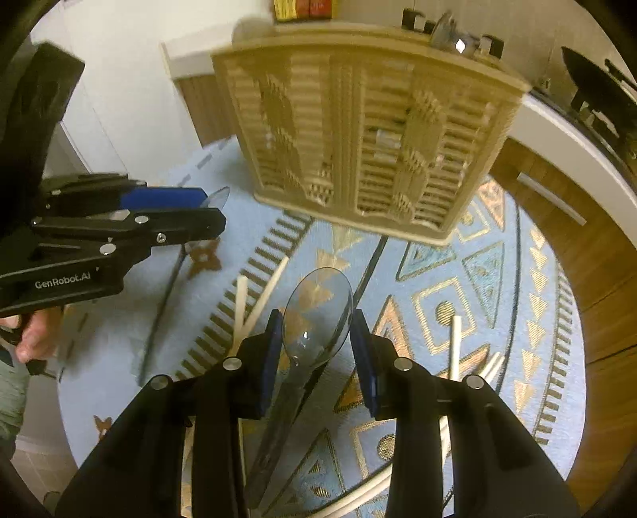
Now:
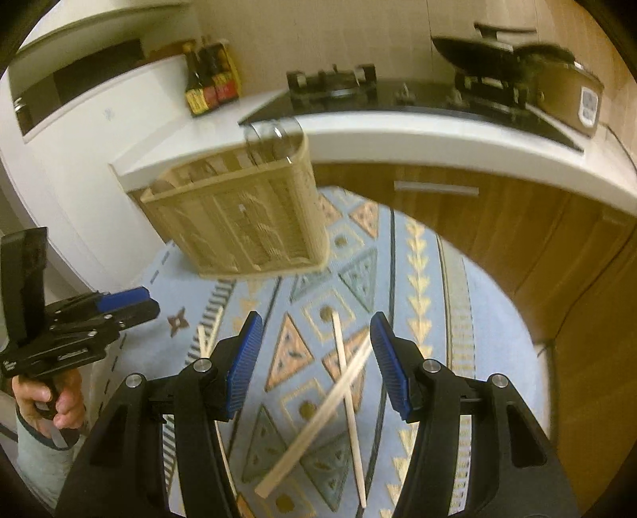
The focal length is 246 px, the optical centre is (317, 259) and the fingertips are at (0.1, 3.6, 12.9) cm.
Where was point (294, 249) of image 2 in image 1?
[428, 207]
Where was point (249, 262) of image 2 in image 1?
[351, 201]
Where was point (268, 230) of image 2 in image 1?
[420, 166]
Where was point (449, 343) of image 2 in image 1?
[547, 387]
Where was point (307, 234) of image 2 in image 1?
[463, 191]
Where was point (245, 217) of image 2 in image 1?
[398, 132]
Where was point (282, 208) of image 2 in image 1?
[462, 145]
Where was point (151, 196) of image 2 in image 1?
[230, 45]
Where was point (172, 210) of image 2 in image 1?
[260, 79]
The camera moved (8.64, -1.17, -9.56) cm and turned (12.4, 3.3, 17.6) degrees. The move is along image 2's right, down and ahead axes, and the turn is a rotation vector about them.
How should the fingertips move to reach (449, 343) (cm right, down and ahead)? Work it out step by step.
In image 1: (547, 387)
Lens distortion: too large to triangulate
Depth ~ 20.2 cm
Right of the camera ~ 12.6 cm
Down from the camera ~ 8.1 cm
From the fingertips = (right, down, depth) - fingertips = (12.6, 8.1, 20.2) - (0.1, 3.6, 12.9) = (12.5, 4.5, 7.3) cm
Is that point where the fingertips would close? no
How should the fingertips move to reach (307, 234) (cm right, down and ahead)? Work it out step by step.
In image 1: (463, 191)
Lens distortion: too large to triangulate
Depth ~ 24.5 cm
Right of the camera = (x - centre x) * depth / focal length = (307 - 317) * 24.5 / 246 = -1.0 cm
Down from the camera = (y - centre y) * depth / focal length = (234 - 259) * 24.5 / 246 = -2.5 cm
From the fingertips = (right, down, depth) - fingertips = (-1.0, -2.5, 24.5) - (0.1, 3.6, 12.9) = (-1.1, -6.1, 11.6) cm
Is that point where the fingertips would close? no
